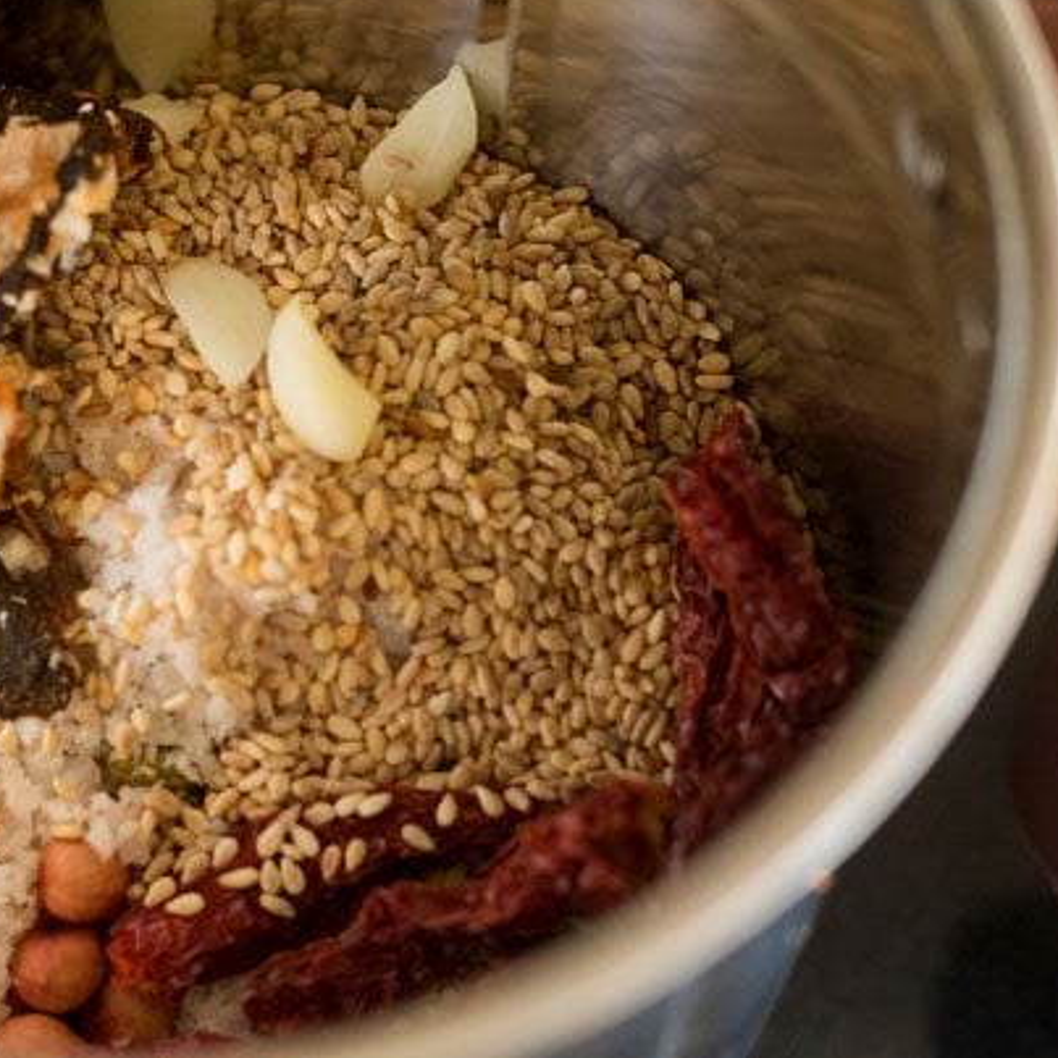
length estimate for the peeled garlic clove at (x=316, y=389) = 1.8 centimeters
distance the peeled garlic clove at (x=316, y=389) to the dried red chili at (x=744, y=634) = 5.3 centimeters
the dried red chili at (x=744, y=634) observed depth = 30.1 centimeters
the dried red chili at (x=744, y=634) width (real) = 1.7 centimeters
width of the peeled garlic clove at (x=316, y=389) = 0.9 centimeters
